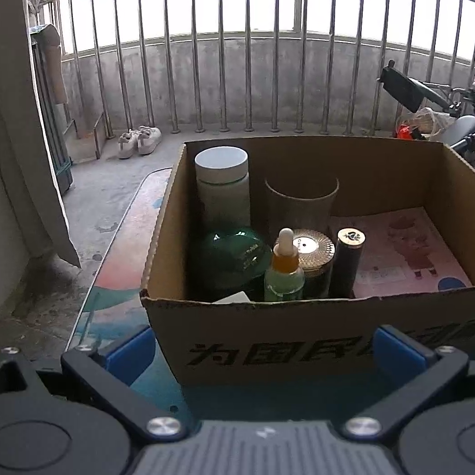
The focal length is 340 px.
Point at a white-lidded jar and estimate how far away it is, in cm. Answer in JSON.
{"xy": [222, 185], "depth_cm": 32.6}
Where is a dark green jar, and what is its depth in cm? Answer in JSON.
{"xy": [230, 257], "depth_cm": 29.3}
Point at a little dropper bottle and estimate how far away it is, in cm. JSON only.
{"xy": [284, 271], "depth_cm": 26.0}
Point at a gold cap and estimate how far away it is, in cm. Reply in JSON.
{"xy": [347, 262], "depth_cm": 28.0}
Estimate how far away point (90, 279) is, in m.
1.019
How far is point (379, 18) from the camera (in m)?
1.463
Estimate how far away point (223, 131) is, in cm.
196.5
